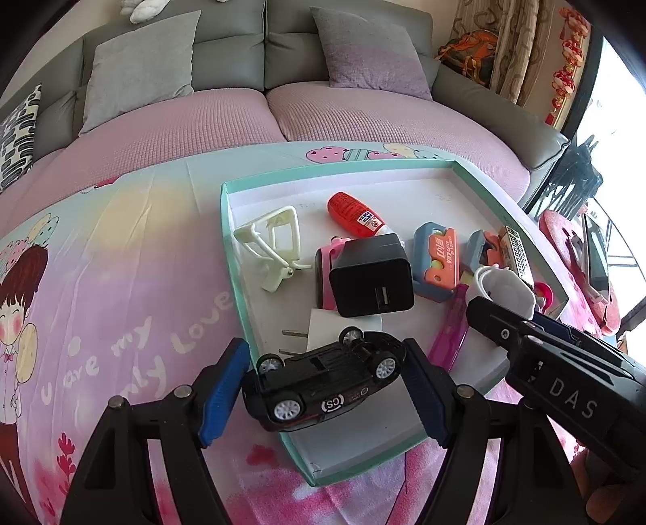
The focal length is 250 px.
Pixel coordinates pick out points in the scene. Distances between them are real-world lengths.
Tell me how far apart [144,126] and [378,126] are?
50.2 centimetres

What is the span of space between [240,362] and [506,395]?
19.5 centimetres

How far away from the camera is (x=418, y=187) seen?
0.267 meters

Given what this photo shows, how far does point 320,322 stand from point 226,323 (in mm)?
68

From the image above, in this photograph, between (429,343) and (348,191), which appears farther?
(348,191)

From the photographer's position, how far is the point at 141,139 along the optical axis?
0.324 m

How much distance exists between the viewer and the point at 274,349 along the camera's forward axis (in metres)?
0.151

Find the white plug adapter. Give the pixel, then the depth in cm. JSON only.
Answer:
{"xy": [342, 324], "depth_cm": 13.7}

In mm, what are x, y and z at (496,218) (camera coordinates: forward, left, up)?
(242, -212, 73)

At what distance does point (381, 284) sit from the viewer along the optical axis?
0.411ft

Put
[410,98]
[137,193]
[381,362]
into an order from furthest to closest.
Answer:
[410,98] → [137,193] → [381,362]

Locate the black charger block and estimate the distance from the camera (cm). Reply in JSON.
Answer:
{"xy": [371, 275], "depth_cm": 12.4}

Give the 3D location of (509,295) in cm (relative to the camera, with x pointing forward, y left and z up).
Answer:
(13.6, -13.0, -1.2)

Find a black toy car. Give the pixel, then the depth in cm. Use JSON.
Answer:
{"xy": [323, 379], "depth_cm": 9.1}

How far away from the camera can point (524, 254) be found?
0.170m

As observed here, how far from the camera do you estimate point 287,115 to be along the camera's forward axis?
468 millimetres

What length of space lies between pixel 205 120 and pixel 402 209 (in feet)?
1.367

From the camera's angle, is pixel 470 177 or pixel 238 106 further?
pixel 238 106

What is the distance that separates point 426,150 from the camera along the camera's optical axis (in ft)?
1.167

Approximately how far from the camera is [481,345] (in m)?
0.163

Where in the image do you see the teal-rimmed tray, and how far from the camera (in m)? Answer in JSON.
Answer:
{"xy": [431, 192], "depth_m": 0.266}
